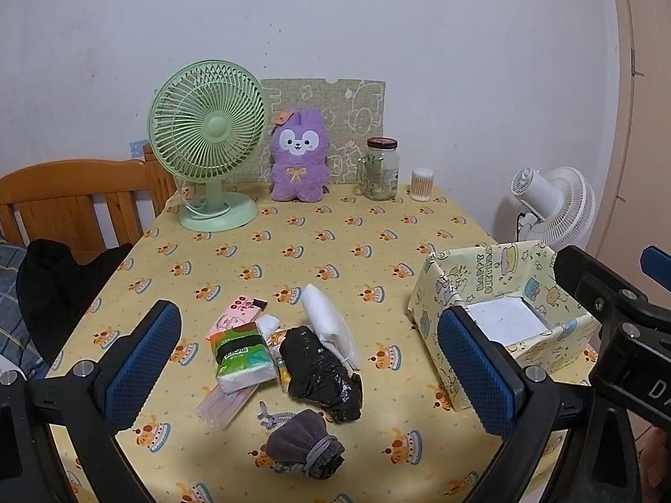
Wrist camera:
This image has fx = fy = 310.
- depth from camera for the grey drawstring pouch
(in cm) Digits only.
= 19.3
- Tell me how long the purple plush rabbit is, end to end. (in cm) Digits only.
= 22.3
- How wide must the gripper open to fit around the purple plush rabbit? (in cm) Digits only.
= 12.8
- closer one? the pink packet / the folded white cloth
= folded white cloth
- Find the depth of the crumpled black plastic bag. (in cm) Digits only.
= 24.4
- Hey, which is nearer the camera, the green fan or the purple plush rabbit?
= green fan
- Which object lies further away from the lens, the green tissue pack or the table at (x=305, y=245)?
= table
